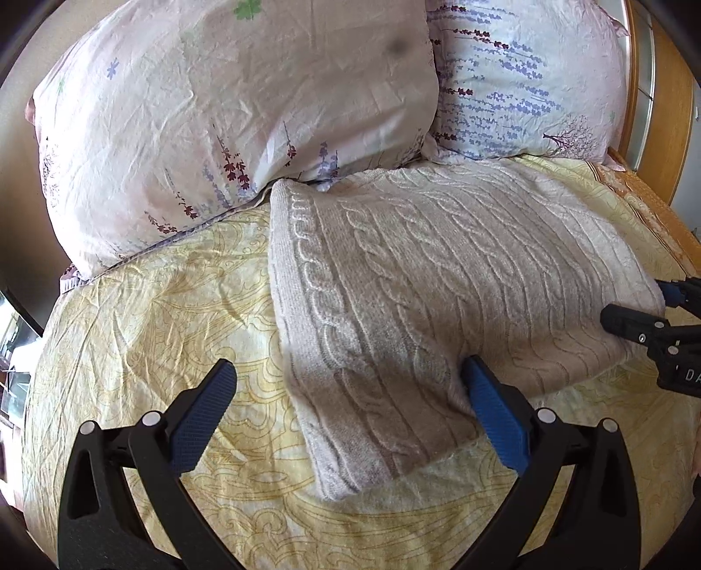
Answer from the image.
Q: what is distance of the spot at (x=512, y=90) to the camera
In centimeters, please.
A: 22.2 cm
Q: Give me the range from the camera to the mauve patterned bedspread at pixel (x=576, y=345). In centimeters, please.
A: This image doesn't seem to have a mauve patterned bedspread in it.
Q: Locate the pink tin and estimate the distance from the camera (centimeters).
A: I can't tell, because I don't see any pink tin.
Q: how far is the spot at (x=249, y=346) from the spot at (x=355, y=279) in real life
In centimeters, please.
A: 9.3 cm
